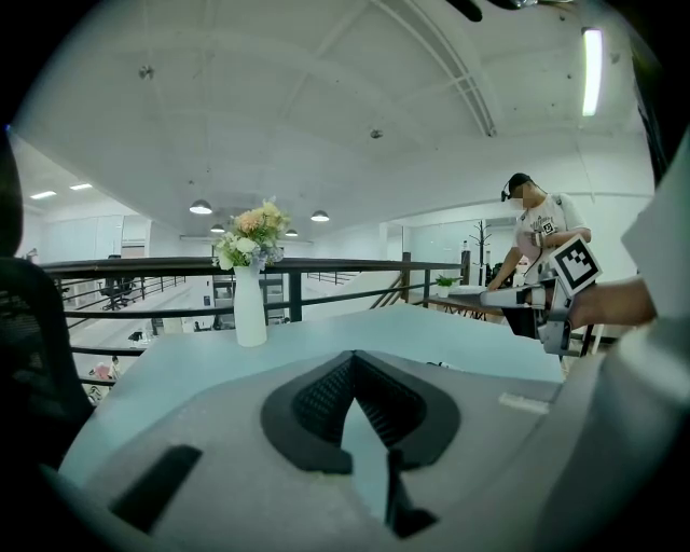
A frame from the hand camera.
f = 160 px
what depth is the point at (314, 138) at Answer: 2.77 metres
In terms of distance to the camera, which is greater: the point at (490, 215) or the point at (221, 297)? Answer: The point at (221, 297)
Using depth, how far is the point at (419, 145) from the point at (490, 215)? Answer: 2.63 metres
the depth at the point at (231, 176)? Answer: 3.41 metres
